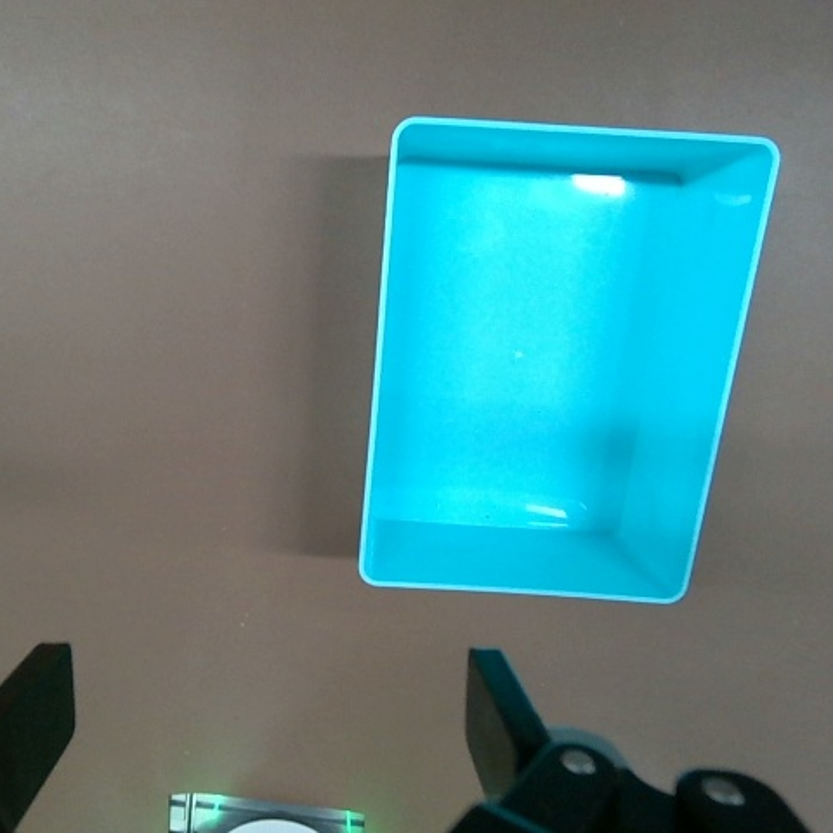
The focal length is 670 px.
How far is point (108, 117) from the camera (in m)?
0.51
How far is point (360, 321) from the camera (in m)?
0.54
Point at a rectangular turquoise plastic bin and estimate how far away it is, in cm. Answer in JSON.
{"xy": [568, 273], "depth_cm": 52.7}
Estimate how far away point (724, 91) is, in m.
0.49
